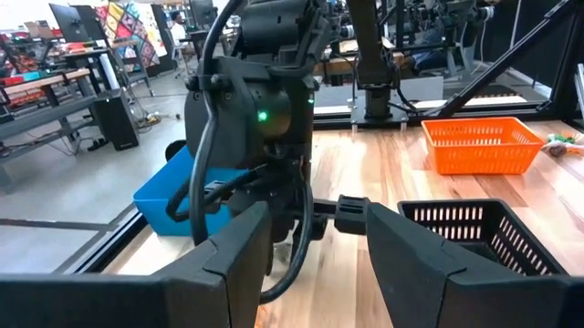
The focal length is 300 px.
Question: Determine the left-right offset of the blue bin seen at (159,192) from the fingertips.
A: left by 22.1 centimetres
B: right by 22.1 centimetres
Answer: A

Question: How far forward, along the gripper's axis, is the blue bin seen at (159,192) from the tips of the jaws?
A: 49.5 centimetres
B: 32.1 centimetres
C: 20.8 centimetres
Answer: B

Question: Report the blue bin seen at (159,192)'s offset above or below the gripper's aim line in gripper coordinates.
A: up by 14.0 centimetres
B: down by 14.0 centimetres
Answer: B

